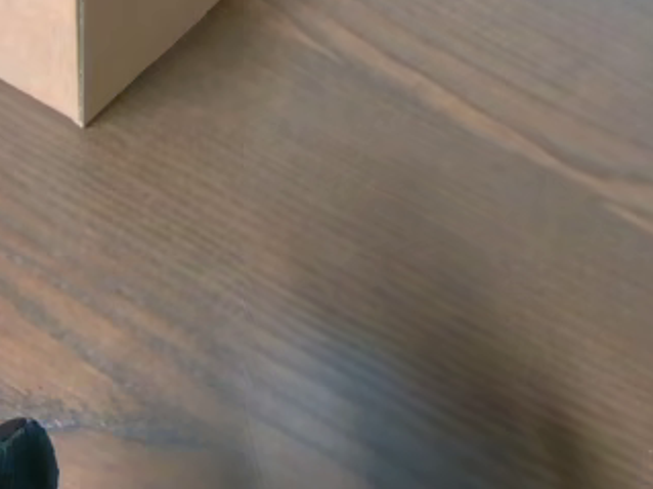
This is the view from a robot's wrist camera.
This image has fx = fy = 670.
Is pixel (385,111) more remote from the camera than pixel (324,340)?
Yes
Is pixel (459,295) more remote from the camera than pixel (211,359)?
Yes
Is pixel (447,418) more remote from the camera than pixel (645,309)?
No
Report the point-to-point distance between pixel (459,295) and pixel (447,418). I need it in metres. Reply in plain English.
About 0.050 metres.
